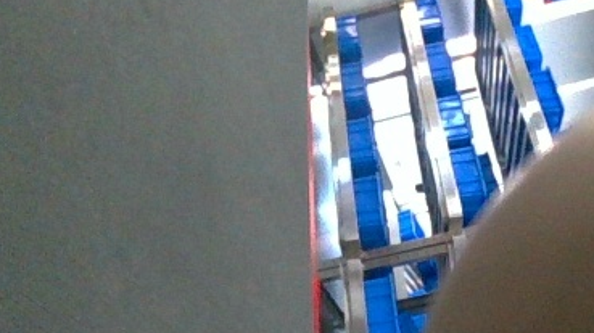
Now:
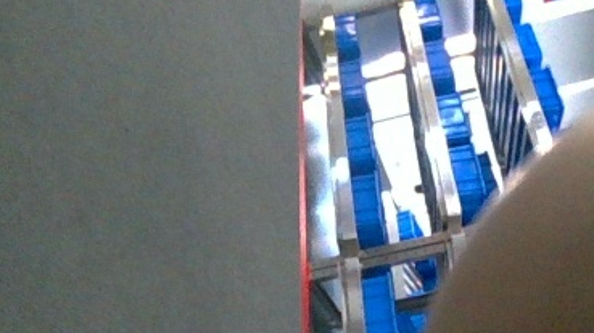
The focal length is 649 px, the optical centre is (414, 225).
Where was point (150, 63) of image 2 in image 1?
[174, 99]
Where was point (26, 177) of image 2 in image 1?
[74, 221]
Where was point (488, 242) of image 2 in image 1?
on the gripper
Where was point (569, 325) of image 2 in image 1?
on the gripper
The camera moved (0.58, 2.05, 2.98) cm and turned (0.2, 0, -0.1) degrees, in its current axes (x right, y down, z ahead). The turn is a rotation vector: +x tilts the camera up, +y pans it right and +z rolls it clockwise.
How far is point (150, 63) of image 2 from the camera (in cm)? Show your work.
Match in image 1: (174, 99)
Lens distortion: small
With the camera's turn undone = (174, 99) rotated by (-0.2, 0, 0.1) degrees = (174, 101)
Disparity in y = 101 - 63 = 38 px
Pixels from centre = 101 - 225 = -124 px
Depth = (focal length * move down - pixels from centre * move ahead) / disparity = (649 * 2.05 - (-124) * 2.98) / 38 = (1330.45 - (-369.52)) / 38 = 1699.97 / 38 = 44.7 cm
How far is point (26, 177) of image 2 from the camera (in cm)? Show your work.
Match in image 1: (74, 221)
Lens distortion: small
With the camera's turn undone = (74, 221) rotated by (-0.2, 0, 0.1) degrees = (74, 223)
Disparity in x = 74 - 26 = 48 px
Pixels from centre = 74 - 414 = -340 px
Depth = (focal length * move right - pixels from centre * move ahead) / disparity = (649 * 0.58 - (-340) * 2.98) / 48 = (376.42 - (-1013.2)) / 48 = 1389.62 / 48 = 29.0 cm
